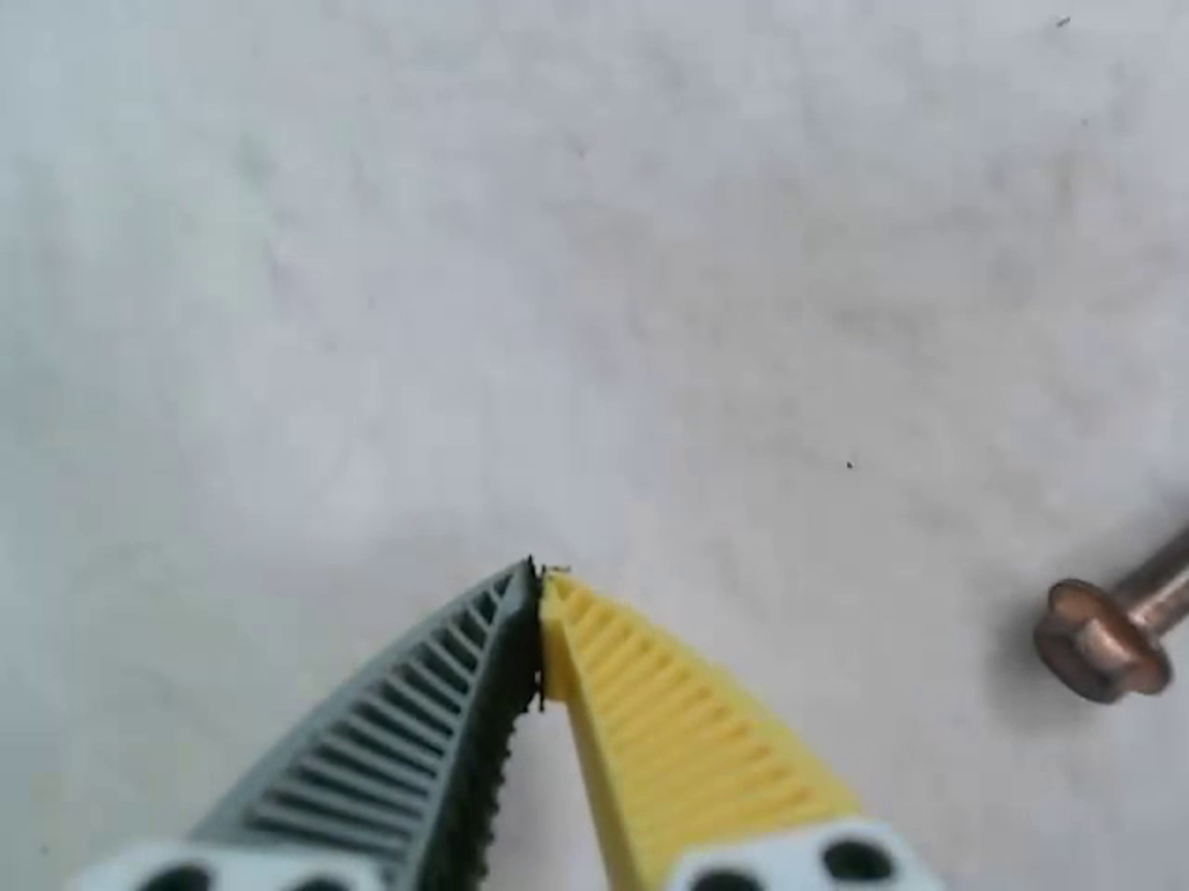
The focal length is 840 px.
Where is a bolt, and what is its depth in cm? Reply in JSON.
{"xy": [1113, 635], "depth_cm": 12.6}
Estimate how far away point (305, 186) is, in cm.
16.8
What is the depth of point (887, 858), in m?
0.076
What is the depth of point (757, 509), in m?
0.147
